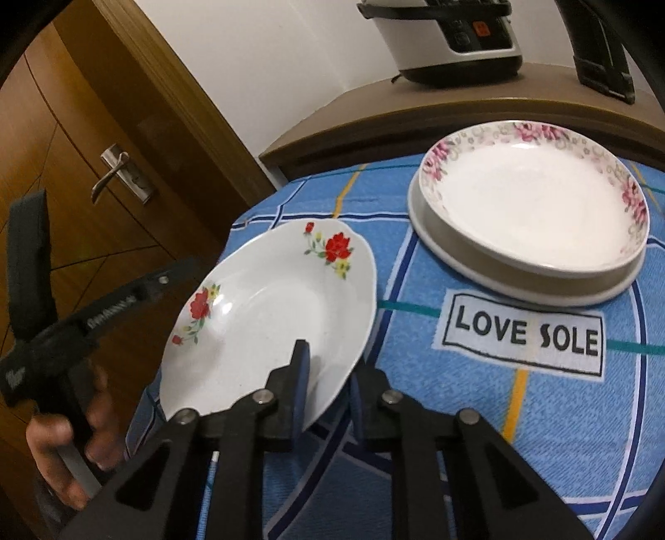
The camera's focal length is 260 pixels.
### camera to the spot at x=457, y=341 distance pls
11.0 cm

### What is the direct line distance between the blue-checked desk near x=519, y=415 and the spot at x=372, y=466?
6.9 cm

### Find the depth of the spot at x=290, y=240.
19.2 cm

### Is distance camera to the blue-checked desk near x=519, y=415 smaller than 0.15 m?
yes

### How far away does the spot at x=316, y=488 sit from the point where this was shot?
9.4 cm

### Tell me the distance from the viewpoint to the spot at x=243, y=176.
37.1 cm

